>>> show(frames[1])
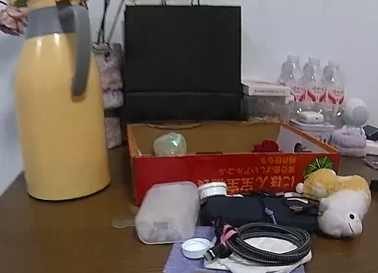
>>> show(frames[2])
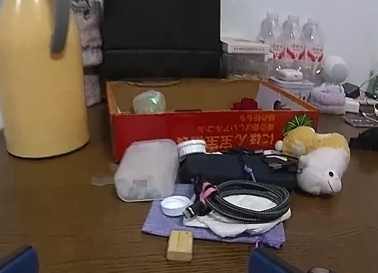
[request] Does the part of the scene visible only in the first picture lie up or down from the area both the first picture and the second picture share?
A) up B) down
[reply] A
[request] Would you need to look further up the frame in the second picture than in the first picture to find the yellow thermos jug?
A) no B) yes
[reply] B
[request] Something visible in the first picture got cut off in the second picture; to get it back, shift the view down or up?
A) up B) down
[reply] A
